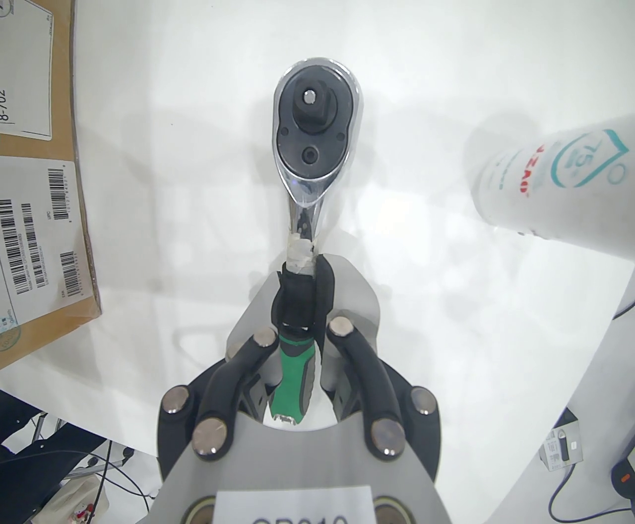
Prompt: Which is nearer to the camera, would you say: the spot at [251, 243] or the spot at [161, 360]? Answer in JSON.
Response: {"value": "spot at [251, 243]"}

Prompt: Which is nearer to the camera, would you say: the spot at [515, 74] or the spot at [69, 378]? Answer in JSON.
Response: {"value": "spot at [515, 74]"}

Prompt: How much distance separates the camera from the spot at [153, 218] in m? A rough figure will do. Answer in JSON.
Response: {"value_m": 0.16}

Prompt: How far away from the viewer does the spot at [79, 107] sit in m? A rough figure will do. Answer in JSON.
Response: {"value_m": 0.15}

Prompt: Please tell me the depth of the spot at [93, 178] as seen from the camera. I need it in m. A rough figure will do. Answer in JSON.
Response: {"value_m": 0.16}

